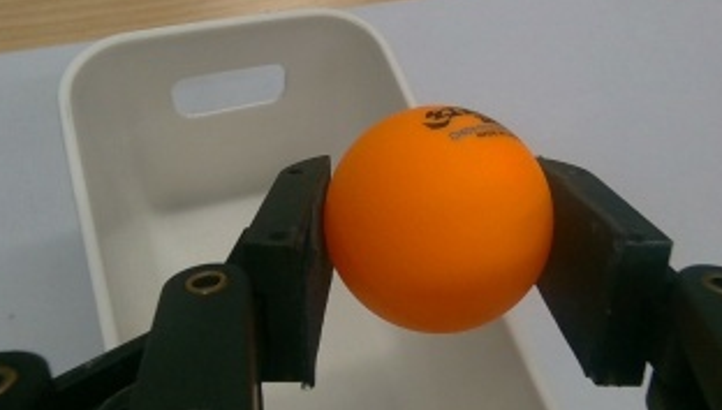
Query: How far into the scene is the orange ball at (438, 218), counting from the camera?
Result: about 6.9cm
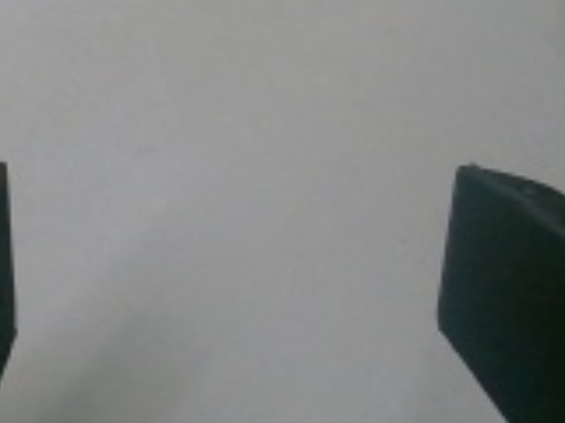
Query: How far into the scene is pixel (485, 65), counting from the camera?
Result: about 24.9cm
